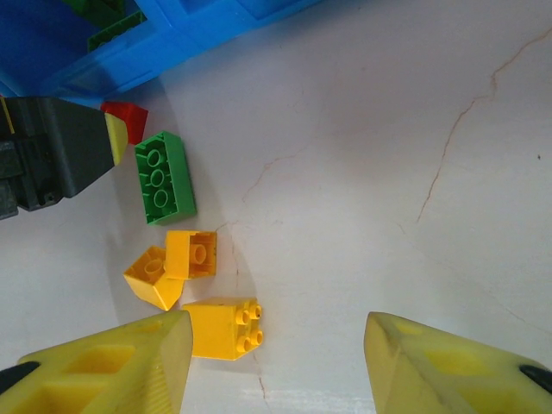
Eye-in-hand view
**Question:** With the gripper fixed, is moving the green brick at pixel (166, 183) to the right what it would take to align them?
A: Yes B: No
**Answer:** A

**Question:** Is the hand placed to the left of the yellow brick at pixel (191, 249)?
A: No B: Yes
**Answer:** A

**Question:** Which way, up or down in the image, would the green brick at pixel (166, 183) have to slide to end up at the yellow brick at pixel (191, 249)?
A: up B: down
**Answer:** B

